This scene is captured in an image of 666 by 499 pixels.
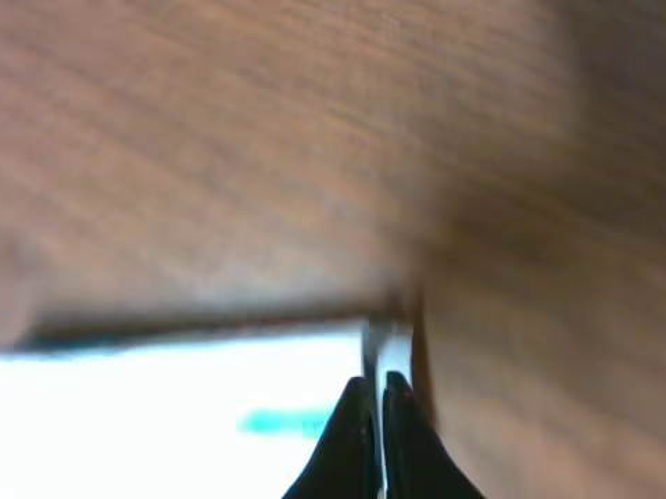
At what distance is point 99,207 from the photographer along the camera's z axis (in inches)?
6.17

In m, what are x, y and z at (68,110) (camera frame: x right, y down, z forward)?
(-0.089, -0.047, 0.157)

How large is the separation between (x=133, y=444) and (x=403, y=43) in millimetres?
159

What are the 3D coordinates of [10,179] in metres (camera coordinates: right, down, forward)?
(-0.110, -0.024, 0.161)

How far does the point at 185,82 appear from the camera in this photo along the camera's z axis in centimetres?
15.1

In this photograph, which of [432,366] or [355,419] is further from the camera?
[432,366]

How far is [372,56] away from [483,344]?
98 millimetres

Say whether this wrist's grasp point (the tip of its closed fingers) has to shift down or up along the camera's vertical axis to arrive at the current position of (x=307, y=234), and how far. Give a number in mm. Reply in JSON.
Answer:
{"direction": "up", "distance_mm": 39}

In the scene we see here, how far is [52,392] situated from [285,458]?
81mm

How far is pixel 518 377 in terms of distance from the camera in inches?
5.45

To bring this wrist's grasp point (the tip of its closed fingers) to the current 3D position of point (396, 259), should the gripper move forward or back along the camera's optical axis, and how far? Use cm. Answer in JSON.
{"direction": "forward", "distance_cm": 4.8}

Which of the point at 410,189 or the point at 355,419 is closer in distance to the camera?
the point at 355,419

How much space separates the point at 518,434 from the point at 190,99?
0.498 ft

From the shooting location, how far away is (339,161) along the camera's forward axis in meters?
0.144

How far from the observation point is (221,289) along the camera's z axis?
0.496ft

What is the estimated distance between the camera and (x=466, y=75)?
138 mm

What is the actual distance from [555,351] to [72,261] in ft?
0.532

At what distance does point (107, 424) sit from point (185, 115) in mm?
107

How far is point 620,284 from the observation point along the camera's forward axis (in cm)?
13.3

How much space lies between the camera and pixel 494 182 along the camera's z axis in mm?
138

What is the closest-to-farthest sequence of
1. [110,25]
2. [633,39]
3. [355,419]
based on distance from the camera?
1. [355,419]
2. [633,39]
3. [110,25]

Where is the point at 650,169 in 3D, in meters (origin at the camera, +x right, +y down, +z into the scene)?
(0.098, -0.025, 0.131)

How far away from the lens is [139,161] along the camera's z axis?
0.154m

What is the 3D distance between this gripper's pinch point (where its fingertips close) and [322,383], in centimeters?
5.4

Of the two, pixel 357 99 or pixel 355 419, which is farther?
pixel 357 99

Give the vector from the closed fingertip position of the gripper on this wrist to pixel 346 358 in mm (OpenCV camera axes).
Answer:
(-2, 1, 51)

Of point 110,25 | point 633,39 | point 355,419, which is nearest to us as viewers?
point 355,419
